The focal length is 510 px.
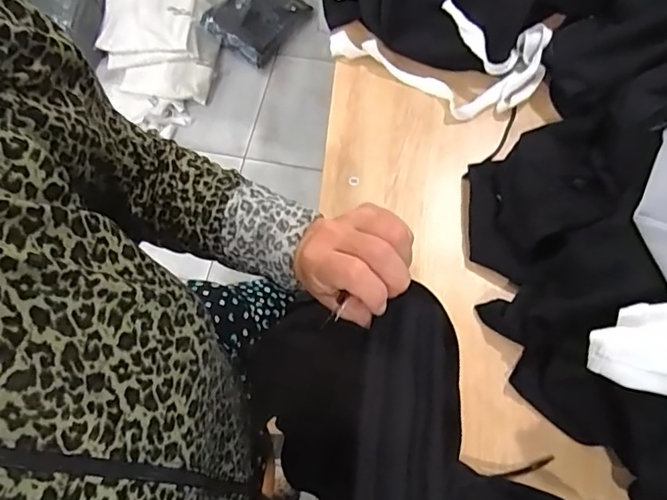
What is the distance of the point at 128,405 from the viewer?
0.876 ft

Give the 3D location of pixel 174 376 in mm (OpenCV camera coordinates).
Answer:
(-94, 75, 297)

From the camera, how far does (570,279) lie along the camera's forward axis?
500 mm

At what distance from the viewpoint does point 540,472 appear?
1.607 feet

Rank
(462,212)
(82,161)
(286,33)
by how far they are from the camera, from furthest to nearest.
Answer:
1. (286,33)
2. (462,212)
3. (82,161)

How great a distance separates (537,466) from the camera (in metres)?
0.493

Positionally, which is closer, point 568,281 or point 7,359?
point 7,359

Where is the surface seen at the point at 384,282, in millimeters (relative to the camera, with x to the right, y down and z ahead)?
(31, 20, 314)

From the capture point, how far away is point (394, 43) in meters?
0.692

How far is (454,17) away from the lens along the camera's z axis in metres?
0.641

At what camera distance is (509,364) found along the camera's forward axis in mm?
534

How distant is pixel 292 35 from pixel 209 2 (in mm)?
356

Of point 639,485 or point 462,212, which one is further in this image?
point 462,212

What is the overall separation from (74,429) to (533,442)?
42.6cm

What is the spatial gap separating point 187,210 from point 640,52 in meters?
0.538

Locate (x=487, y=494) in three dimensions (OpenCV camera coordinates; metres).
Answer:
(0.138, 0.220, 0.459)

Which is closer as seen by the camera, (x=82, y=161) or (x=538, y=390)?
(x=82, y=161)

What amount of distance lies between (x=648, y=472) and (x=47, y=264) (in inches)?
19.78

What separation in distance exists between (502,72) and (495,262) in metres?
0.254

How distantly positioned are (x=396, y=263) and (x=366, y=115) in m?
0.394

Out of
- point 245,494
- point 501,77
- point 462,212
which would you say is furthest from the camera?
point 501,77

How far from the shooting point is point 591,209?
54.0cm

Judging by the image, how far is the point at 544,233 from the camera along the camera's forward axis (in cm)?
54.2
